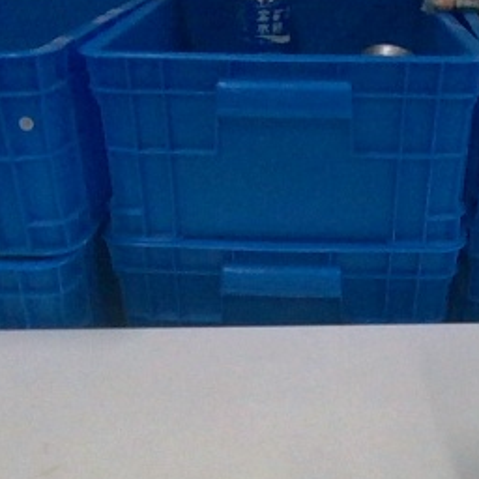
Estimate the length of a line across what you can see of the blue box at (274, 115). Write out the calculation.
True size ≈ 28.8 cm
Opposite edges: (103, 115), (470, 115)
Size in the image = 470 − 103 = 367 px
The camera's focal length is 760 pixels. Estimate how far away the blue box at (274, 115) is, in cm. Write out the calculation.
Distance from the camera = focal length × true size / size in the image = 760 × 28.8 / 367 = 59.6 cm
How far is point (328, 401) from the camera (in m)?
0.54
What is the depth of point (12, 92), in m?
0.54
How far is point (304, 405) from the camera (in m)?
0.54
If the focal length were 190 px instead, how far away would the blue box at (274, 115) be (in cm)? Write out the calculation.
Distance from the camera = focal length × true size / size in the image = 190 × 28.8 / 367 = 14.9 cm
